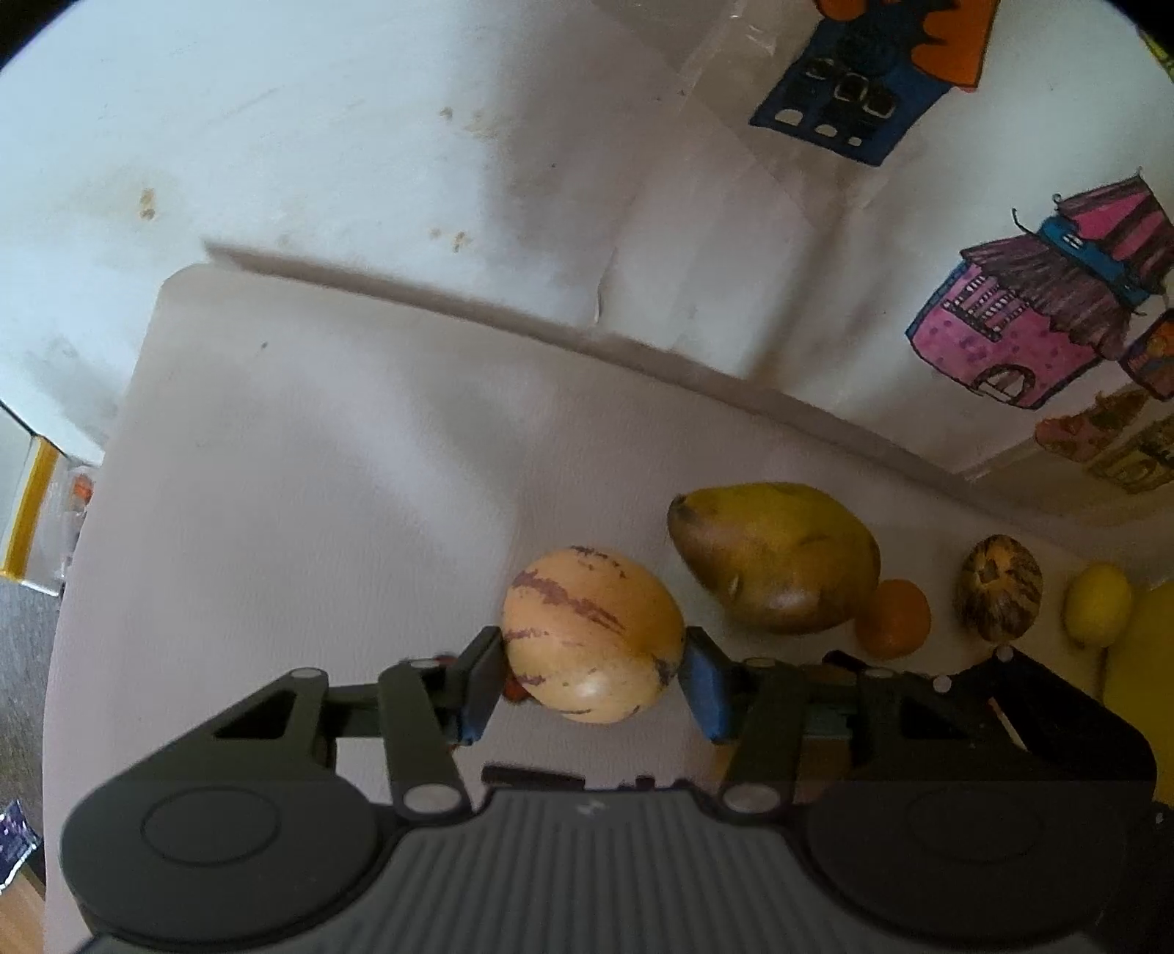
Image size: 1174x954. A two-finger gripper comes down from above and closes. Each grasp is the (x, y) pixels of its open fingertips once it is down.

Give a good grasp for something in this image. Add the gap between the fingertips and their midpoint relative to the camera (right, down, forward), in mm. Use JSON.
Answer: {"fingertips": [[756, 667], [765, 473]], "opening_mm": 71, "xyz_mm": [59, 20, 183]}

